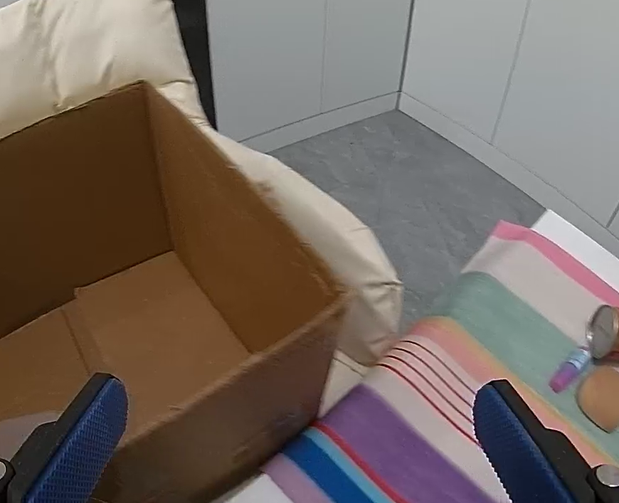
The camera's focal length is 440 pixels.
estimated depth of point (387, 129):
1.5 meters
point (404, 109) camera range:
1.6 meters
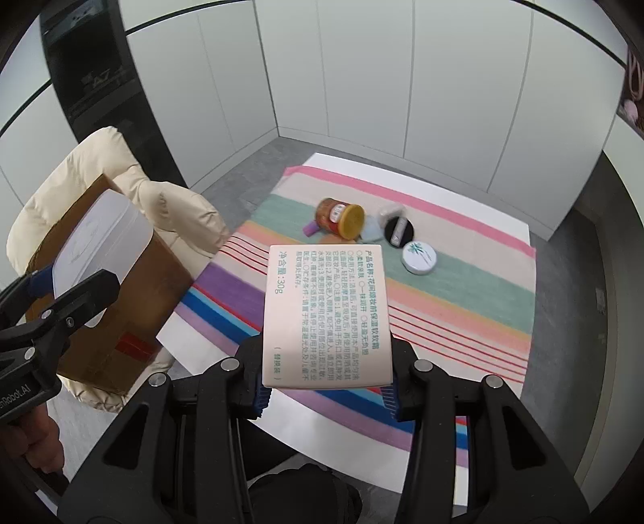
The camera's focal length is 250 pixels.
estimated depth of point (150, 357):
0.3 meters
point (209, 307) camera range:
0.4 meters
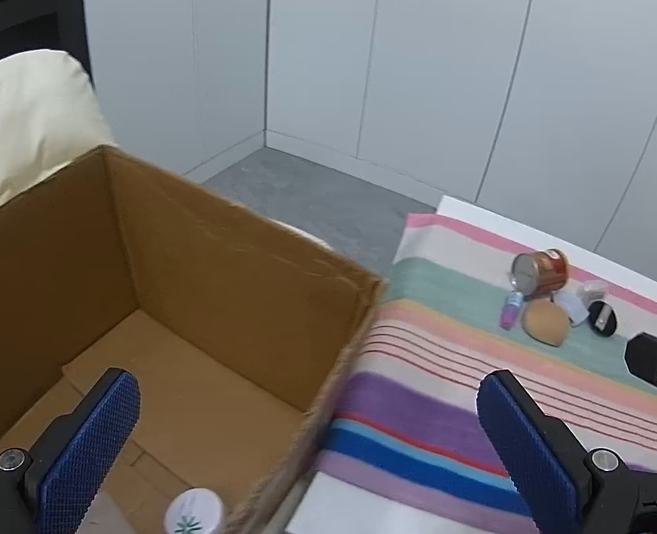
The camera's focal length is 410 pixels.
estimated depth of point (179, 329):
0.4 meters
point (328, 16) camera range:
1.2 meters
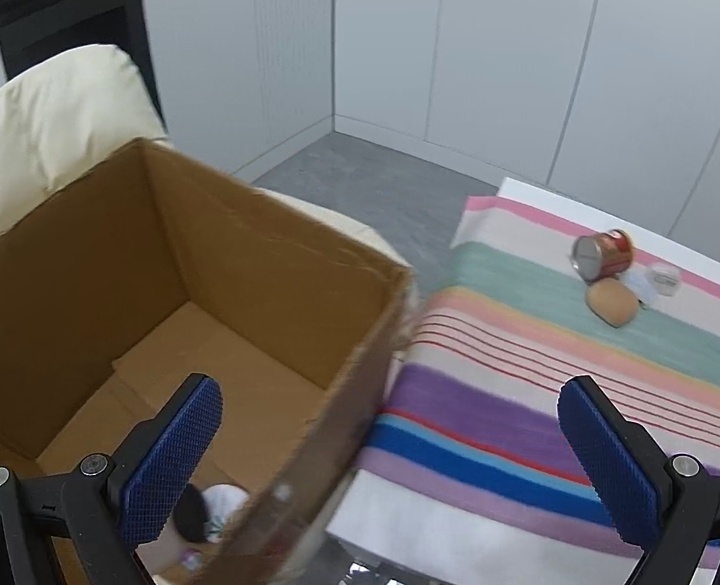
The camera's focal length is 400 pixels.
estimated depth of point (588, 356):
0.4 meters
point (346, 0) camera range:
1.1 meters
